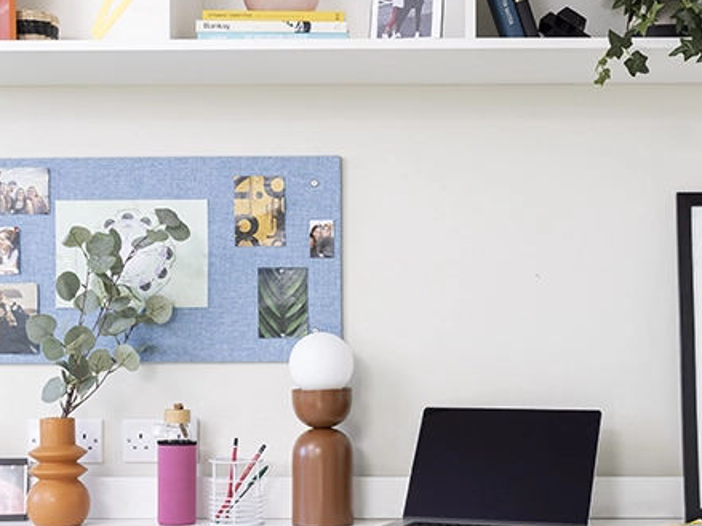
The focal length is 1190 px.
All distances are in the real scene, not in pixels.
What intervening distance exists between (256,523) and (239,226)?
61 cm

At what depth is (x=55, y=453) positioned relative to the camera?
7.57ft

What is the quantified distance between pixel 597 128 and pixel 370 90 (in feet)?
1.56

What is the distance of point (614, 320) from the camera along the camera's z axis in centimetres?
242

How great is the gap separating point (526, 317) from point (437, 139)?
1.35ft

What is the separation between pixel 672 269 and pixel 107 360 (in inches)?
45.2

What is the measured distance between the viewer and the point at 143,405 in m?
2.50

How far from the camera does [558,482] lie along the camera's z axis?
2238mm

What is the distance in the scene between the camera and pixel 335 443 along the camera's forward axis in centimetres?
229

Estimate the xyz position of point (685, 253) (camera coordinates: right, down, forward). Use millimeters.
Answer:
(681, -19, 2369)

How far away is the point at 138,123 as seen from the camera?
2541 millimetres

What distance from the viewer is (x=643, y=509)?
7.71ft

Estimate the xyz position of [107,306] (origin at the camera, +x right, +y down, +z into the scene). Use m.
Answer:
(-0.47, 0.09, 2.41)

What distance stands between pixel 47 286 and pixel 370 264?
669 mm

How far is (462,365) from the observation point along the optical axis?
96.3 inches

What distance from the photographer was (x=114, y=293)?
240 centimetres

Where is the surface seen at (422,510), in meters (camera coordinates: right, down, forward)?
(0.14, 0.48, 2.27)

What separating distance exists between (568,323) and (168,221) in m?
0.83
